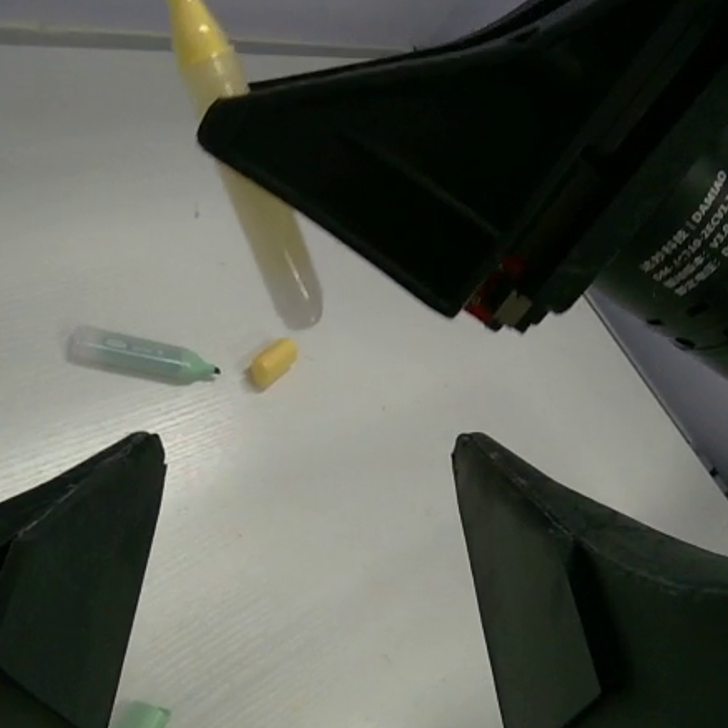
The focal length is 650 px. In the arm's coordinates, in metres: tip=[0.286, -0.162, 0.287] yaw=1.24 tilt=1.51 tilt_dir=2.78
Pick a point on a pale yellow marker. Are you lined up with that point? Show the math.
Pale yellow marker: at (211, 68)
Going straight down, the gripper lands at: (82, 665)
Gap right in the picture ≈ -0.042 m (measured parallel to the ground, though from here the point appears right of the landing spot)
Gap up in the picture ≈ 0.081 m
Picture right, in the arm's axes = (cos(yaw), sin(yaw)) = (cos(1.24), sin(1.24)) = (0.325, 0.946)
Picture up, in the arm's axes = (-sin(yaw), cos(yaw)) = (-0.946, 0.325)
Move = gap right × picture right + gap up × picture up = -0.042 × (0.325, 0.946) + 0.081 × (-0.946, 0.325) = (-0.090, -0.013) m
Goal = tip + move = (0.286, -0.162) + (-0.090, -0.013) = (0.196, -0.175) m
Distance to move = √((-0.090)² + (-0.013)²) = 0.091 m
Lined up (within 0.02 m)? 0.091 ≥ 0.02, so no
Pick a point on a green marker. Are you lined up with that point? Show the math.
Green marker: at (92, 346)
Going straight down, the gripper lands at: (82, 665)
Gap right in the picture ≈ -0.037 m
Gap up in the picture ≈ 0.193 m
Picture right, in the arm's axes = (cos(yaw), sin(yaw)) = (cos(1.24), sin(1.24)) = (0.325, 0.946)
Picture up, in the arm's axes = (-sin(yaw), cos(yaw)) = (-0.946, 0.325)
Move = gap right × picture right + gap up × picture up = -0.037 × (0.325, 0.946) + 0.193 × (-0.946, 0.325) = (-0.195, 0.028) m
Goal = tip + move = (0.286, -0.162) + (-0.195, 0.028) = (0.091, -0.134) m
Distance to move = √((-0.195)² + 0.028²) = 0.197 m
Lined up (within 0.02 m)? 0.197 ≥ 0.02, so no
